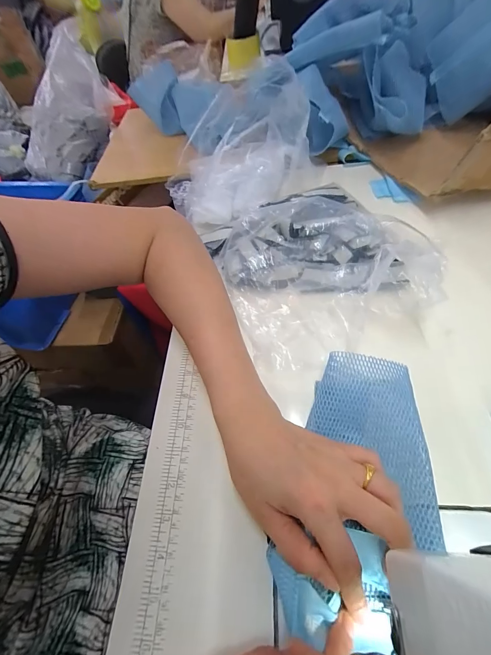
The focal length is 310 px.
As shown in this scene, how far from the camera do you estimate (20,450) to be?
11.18 inches

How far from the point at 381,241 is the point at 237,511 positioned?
1.052 feet

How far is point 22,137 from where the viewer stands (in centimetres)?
101.9

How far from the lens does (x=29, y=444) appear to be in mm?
288

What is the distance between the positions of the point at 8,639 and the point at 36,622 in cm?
2.9

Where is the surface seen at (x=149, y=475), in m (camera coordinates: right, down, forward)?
(-0.088, 0.136, 0.284)

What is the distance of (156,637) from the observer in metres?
0.222

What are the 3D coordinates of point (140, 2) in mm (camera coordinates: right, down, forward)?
(-328, -1015, 967)

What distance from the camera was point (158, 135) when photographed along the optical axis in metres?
0.697

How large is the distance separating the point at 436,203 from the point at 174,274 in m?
0.357

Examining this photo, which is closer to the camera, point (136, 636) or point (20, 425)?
point (136, 636)

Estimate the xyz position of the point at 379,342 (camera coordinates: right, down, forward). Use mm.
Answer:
(141, 16, 325)

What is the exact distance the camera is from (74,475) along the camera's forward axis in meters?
0.403

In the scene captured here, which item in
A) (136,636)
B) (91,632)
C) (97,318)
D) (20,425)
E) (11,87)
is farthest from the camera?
(11,87)

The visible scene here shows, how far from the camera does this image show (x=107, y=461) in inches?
16.49

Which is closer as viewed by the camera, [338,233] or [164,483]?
[164,483]

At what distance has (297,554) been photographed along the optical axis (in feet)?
0.699

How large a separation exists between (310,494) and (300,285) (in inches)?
9.23

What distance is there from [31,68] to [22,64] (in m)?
0.052

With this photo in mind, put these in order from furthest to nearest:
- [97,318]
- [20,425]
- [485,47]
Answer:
[97,318] → [485,47] → [20,425]

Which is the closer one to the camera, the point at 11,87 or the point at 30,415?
the point at 30,415

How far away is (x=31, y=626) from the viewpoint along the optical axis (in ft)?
1.122

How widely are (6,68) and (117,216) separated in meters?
2.664
